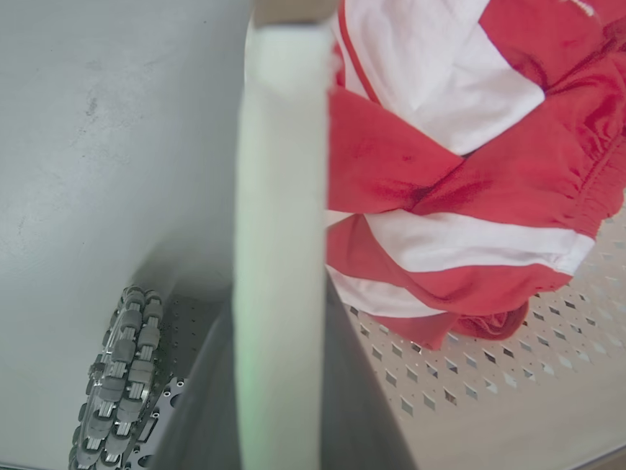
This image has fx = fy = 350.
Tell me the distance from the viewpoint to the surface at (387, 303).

Around 22.1 cm.

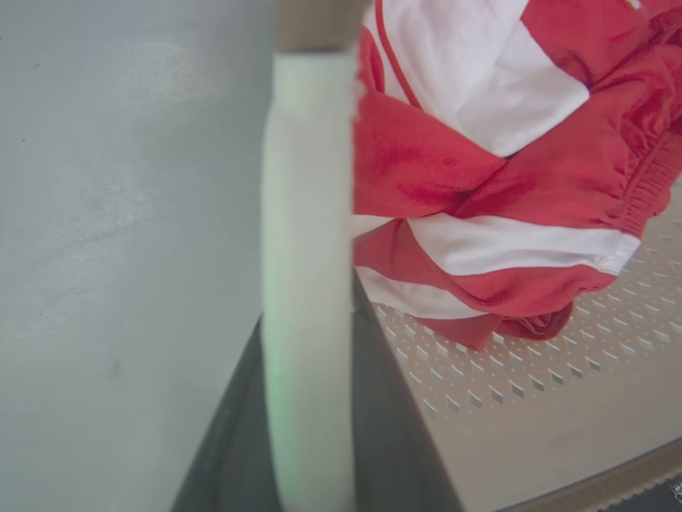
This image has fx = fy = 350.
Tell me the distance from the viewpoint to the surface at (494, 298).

Around 20.0 cm.

